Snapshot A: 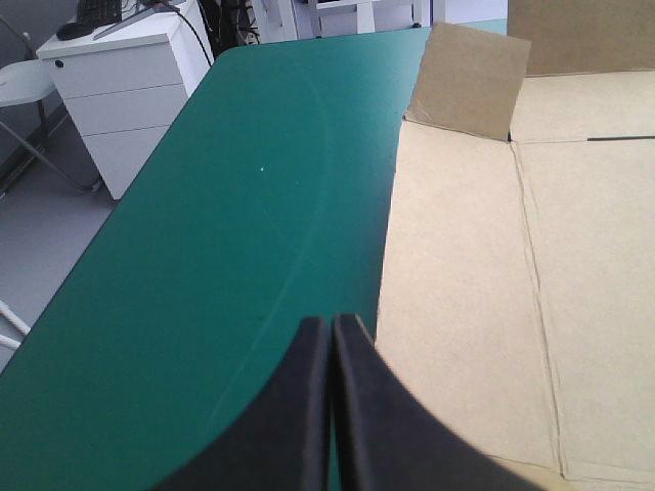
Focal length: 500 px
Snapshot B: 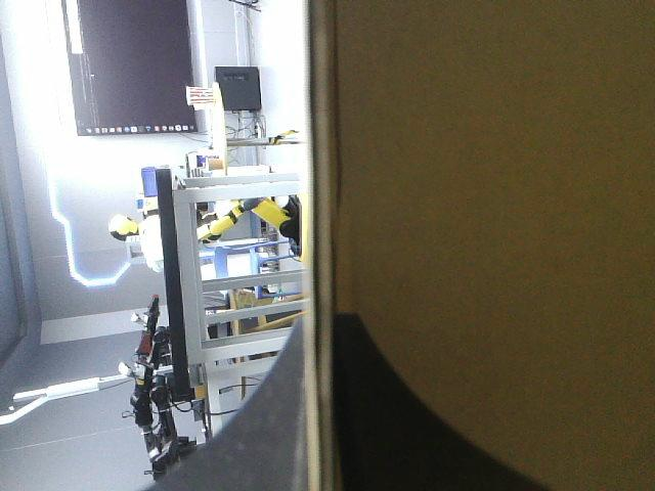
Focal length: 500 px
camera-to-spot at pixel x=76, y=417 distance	382.4 centimeters
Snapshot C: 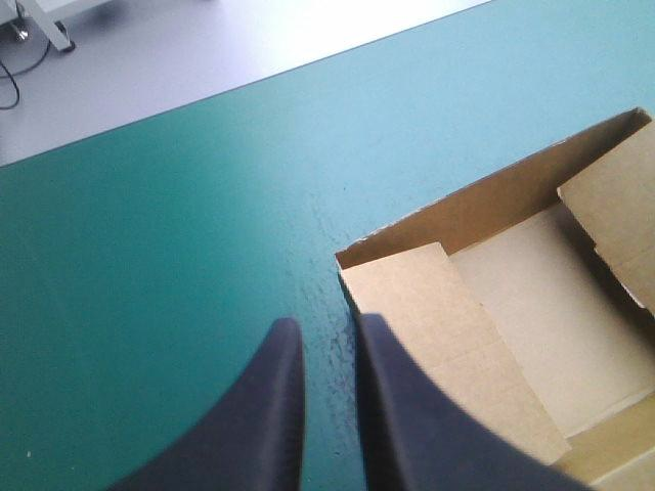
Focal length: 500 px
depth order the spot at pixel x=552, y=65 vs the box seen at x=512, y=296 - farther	the spot at pixel x=552, y=65
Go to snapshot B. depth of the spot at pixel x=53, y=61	491.3 centimeters
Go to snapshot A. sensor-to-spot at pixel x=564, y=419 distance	27.3 centimeters
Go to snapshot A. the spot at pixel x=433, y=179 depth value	41.1 centimeters
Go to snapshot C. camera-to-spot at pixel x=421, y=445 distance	6.7 centimeters
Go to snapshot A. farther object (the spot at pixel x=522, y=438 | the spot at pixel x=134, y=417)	the spot at pixel x=134, y=417
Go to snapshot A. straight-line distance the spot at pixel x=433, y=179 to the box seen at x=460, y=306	12.1 centimeters
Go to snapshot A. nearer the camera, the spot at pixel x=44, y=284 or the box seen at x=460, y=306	the box seen at x=460, y=306
